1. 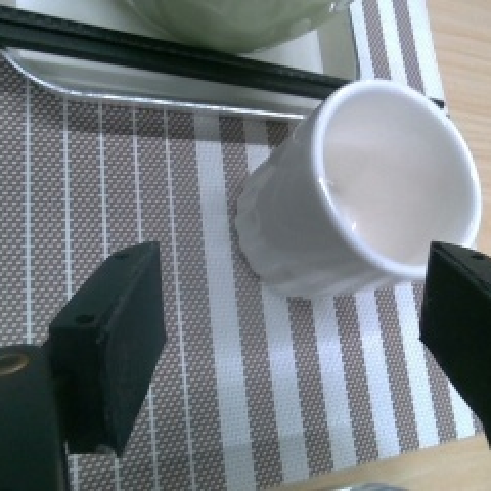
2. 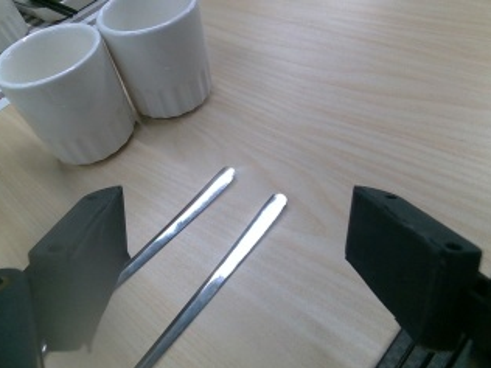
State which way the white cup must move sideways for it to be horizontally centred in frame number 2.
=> Right
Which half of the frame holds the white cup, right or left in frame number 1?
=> Right
